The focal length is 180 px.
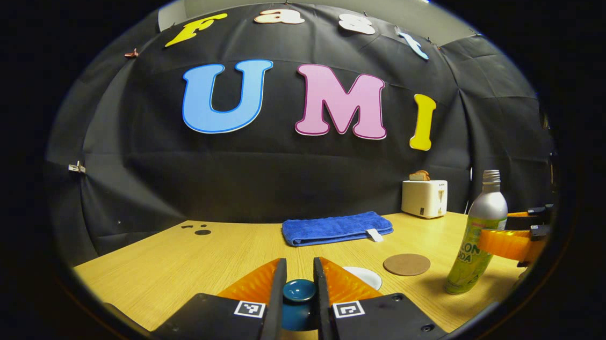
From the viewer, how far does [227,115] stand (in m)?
0.509

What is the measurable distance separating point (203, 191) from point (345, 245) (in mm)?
514

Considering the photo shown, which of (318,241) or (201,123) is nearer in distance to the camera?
(318,241)

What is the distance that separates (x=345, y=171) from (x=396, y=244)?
35.4cm

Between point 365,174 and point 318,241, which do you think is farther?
point 365,174

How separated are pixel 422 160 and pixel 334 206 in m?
0.499

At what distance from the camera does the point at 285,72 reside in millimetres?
522

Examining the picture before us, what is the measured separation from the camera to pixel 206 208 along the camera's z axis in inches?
22.14

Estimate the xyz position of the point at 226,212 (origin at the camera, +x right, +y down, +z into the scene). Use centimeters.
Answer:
(-28.5, 17.8, 58.0)

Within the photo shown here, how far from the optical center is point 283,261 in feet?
0.406

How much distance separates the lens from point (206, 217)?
22.35 inches

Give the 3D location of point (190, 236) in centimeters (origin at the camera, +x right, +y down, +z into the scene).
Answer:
(-34.4, 22.5, 40.5)

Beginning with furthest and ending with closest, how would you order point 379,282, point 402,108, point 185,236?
point 402,108
point 185,236
point 379,282

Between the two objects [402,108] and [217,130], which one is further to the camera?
[402,108]

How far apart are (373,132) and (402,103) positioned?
23.8cm

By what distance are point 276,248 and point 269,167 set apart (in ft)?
0.991

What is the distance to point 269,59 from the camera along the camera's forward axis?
19.85 inches

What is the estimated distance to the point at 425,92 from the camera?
62.2 centimetres

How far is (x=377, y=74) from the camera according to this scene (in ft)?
1.900

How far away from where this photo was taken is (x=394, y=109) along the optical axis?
61.3cm

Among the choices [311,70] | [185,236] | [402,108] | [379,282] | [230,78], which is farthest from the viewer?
[402,108]

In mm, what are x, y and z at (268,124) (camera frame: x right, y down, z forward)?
(-112, -173, 546)

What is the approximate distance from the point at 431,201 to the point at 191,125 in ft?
3.047
